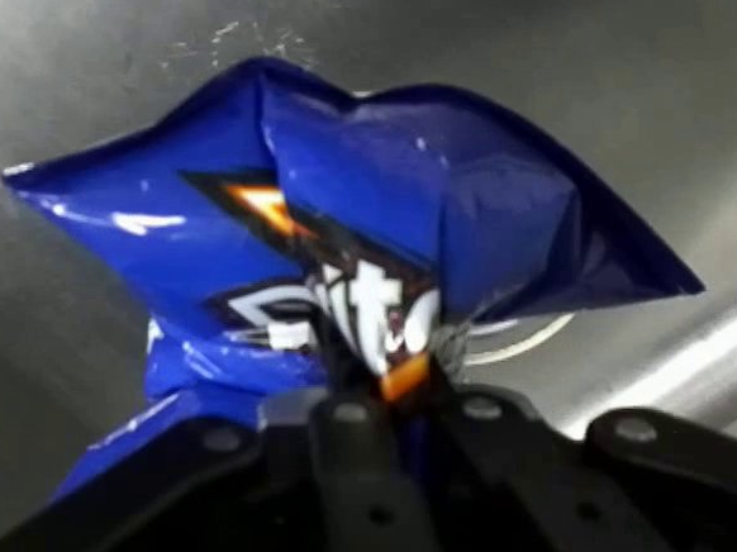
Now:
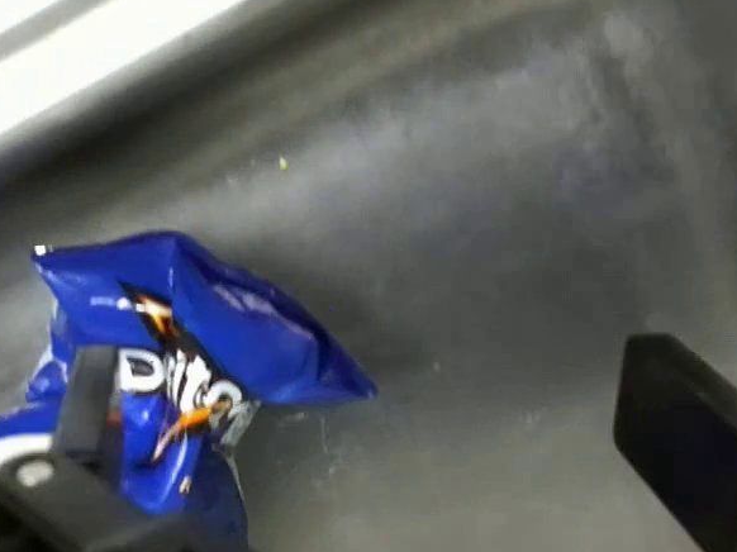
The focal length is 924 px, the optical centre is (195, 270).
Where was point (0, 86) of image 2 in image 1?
out of view
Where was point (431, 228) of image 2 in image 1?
out of view
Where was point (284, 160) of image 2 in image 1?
out of view
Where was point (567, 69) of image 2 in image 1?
out of view
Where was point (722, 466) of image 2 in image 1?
on the gripper
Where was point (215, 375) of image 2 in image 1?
moved
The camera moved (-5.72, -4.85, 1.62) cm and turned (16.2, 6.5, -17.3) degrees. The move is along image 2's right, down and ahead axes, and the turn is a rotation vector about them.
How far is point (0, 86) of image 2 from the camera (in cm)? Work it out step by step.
In image 1: out of view, so can't triangulate
Depth by eye: about 21.9 cm
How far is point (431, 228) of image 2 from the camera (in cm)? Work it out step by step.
In image 1: out of view, so can't triangulate
Depth by eye: about 34.7 cm
